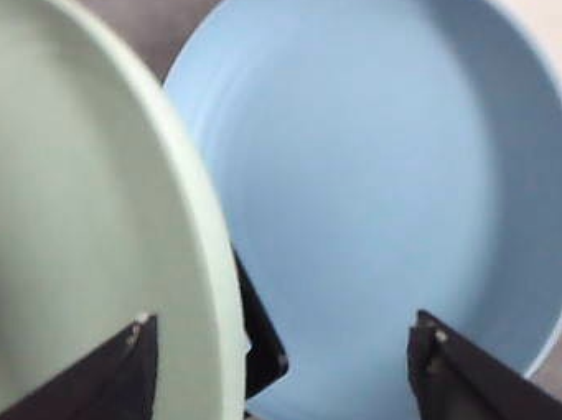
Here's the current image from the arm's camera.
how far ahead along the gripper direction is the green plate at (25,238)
About 0.116 m, forward only.
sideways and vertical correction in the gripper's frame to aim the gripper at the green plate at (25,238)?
Go 0.088 m left and 0.033 m down.
